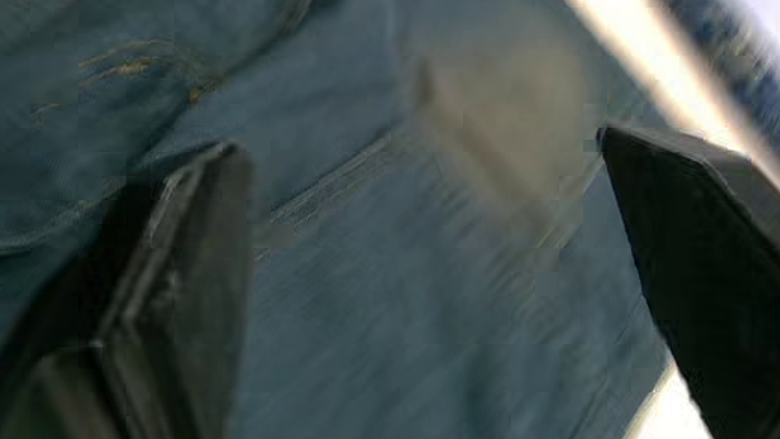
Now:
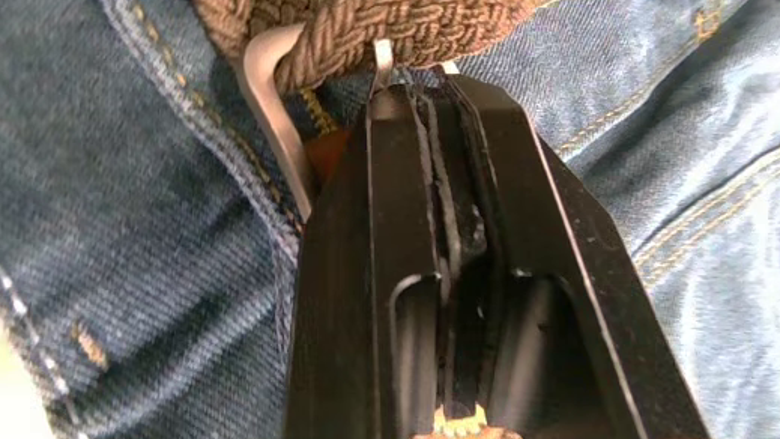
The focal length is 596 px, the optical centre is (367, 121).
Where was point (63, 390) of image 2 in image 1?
out of view
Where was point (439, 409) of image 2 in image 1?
out of view
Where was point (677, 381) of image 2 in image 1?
on the gripper
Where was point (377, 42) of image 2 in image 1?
out of view
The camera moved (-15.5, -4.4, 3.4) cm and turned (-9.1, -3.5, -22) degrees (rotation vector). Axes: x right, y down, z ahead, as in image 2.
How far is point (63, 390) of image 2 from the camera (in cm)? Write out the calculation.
In image 1: out of view, so can't triangulate
Depth ≈ 7.9 cm
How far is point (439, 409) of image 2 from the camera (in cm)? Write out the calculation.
In image 1: out of view, so can't triangulate
Depth ≈ 7.0 cm
